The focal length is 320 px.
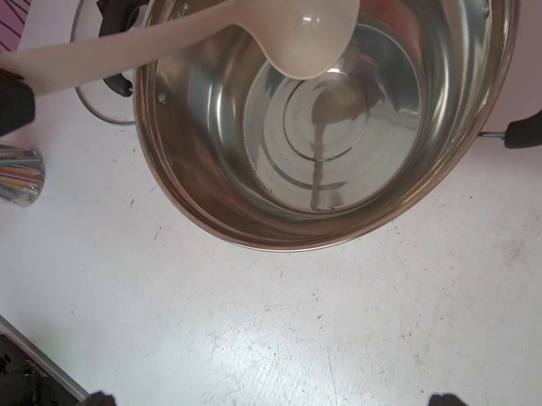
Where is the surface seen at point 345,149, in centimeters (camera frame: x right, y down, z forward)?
(7.5, -4.9, 32.5)

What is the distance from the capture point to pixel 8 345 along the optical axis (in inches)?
18.15

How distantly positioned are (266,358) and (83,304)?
0.269 metres

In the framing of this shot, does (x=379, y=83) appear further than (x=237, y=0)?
Yes

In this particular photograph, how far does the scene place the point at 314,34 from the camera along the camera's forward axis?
0.275m

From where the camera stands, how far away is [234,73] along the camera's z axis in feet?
1.149

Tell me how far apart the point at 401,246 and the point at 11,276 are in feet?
1.825

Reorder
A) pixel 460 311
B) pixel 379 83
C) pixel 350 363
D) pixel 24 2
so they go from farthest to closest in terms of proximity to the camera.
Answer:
pixel 24 2 > pixel 379 83 > pixel 350 363 > pixel 460 311

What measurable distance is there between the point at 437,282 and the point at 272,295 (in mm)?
157

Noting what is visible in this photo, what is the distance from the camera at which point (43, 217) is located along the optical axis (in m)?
0.482

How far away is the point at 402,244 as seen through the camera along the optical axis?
289 millimetres

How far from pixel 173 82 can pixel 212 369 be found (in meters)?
0.278

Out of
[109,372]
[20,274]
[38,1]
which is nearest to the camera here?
[109,372]

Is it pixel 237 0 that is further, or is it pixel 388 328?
pixel 388 328

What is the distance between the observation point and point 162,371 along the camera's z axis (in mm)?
371

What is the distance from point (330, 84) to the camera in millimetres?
338

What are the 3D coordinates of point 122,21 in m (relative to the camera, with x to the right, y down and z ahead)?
(-0.126, -0.143, 0.290)

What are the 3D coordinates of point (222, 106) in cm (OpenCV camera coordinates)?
(-5.0, -9.3, 34.9)

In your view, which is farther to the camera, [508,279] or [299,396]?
[299,396]

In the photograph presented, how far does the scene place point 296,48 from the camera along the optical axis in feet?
0.925

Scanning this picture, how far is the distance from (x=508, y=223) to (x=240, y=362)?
0.917ft

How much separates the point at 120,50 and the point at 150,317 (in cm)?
30.5

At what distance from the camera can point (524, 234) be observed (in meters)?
0.256
